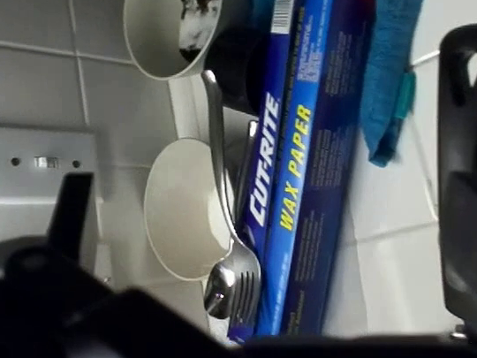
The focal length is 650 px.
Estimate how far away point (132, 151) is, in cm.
63.8
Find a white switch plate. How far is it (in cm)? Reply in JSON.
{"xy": [30, 156], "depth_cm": 56.1}
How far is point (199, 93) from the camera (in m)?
0.660
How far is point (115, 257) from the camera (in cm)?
58.7
